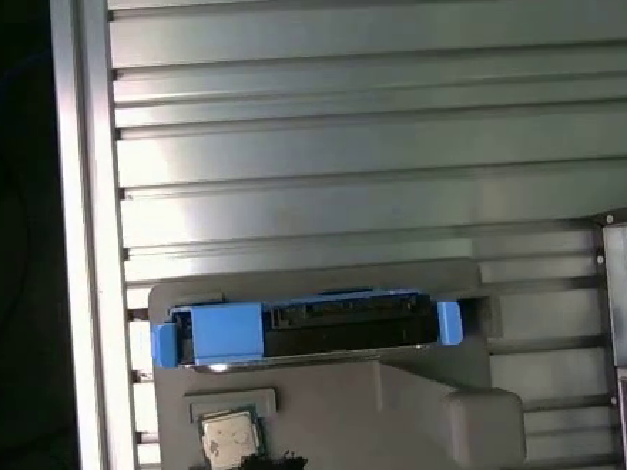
> How wide is the processor chip at (x=230, y=436), so I know how far to open the claw, in millimeters? Tell me briefly.
35 millimetres wide.
> camera to the processor chip at (x=230, y=436) distance pls
In millimeters, please. Tell me briefly.
346 millimetres or so.
